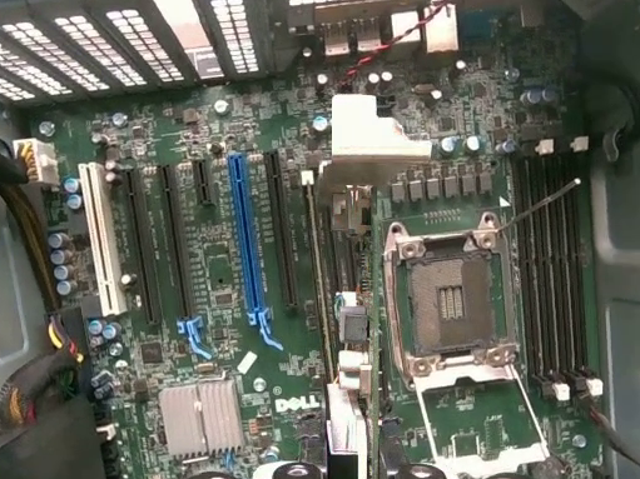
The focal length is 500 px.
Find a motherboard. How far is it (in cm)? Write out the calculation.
Location: (244, 294)
Opposite edges: (60, 293), (591, 254)
Apparent size = √((591 - 60)² + (293 - 254)²) = 532 px
Actual size ≈ 31.7 cm
Distance = focal length × actual size / apparent size = 500 × 31.7 / 532 = 29.8 cm
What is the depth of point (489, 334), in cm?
30.0
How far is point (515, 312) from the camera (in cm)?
30.1
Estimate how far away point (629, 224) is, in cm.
27.3
